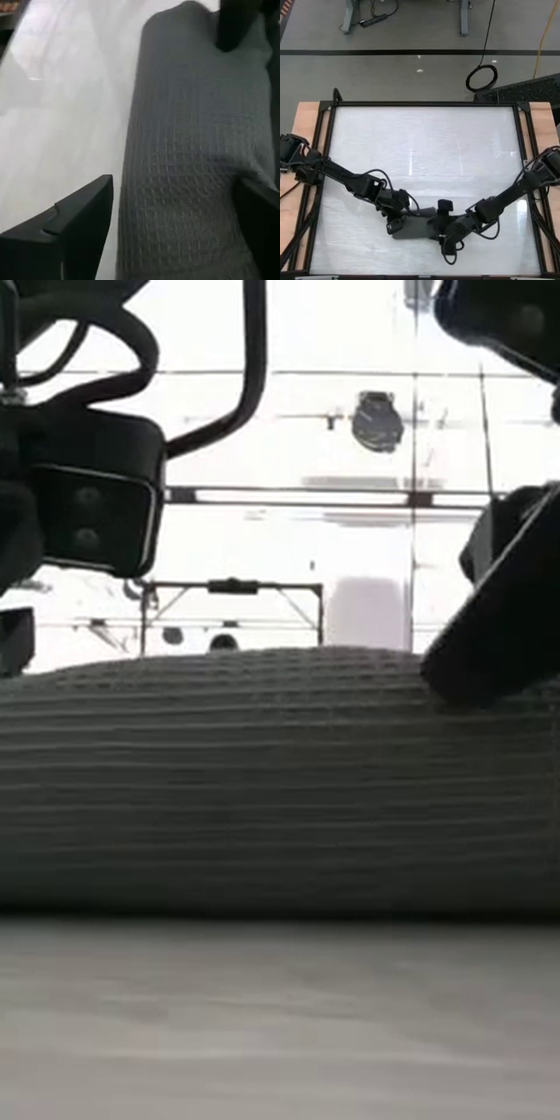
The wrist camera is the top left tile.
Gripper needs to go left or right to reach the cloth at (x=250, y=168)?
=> Right.
